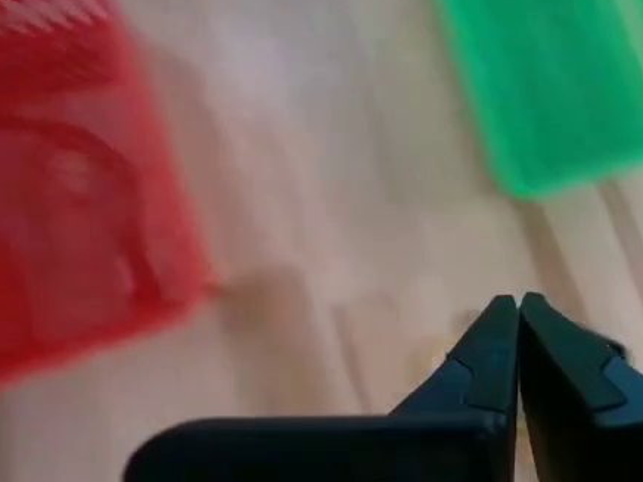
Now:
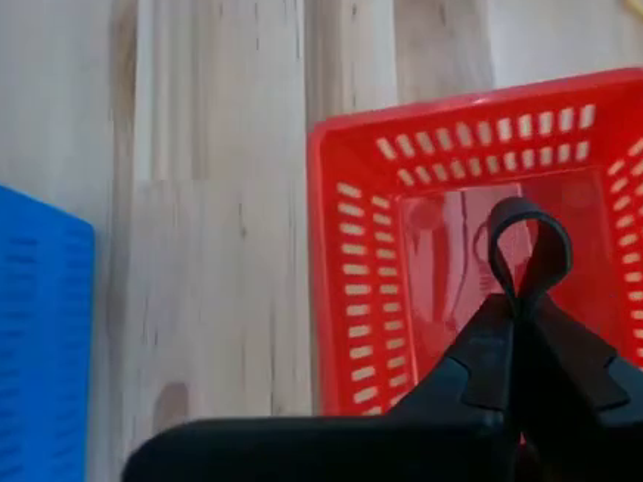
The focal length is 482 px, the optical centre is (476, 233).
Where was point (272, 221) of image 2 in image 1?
out of view
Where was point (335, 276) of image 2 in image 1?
out of view
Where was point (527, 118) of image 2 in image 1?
out of view
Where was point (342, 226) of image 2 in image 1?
out of view
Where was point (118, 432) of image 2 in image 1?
out of view
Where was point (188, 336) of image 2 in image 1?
out of view
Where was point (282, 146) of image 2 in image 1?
out of view
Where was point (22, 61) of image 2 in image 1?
out of view
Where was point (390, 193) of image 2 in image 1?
out of view
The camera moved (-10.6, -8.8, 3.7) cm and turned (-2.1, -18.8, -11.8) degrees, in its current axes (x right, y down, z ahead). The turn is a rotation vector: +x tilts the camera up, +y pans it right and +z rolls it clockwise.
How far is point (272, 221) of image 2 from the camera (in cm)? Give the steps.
Same point in image 1: out of view, so can't triangulate
Estimated depth ≈ 21.5 cm
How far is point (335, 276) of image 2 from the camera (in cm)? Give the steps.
Same point in image 1: out of view, so can't triangulate
Estimated depth ≈ 15.4 cm
